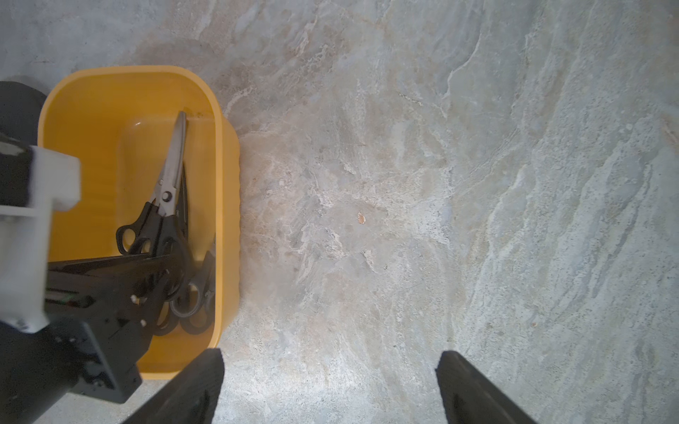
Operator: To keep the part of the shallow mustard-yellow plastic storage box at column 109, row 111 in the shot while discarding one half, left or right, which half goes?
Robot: Right.
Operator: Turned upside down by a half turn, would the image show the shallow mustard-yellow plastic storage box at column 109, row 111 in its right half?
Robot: Yes.
